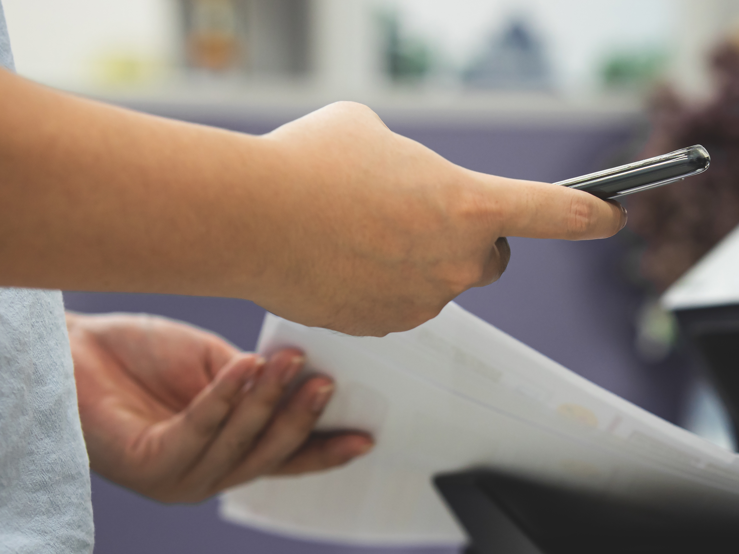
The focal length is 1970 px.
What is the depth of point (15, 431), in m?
0.612
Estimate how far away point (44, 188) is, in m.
0.558
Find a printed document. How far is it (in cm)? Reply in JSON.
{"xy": [529, 439], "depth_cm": 71.2}
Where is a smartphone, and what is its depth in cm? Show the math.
Pixel: (642, 174)
Edges: (556, 185), (707, 158)
Apparent span = sqrt((707 - 556)^2 + (185 - 158)^2) = 153 px
Physical span: about 5.0 cm
Depth = focal length * physical span / apparent span = 1970 * 5.0 / 153 = 64.4 cm
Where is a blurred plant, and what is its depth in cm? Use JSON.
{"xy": [734, 138], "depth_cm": 161.2}
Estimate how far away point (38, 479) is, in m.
0.621
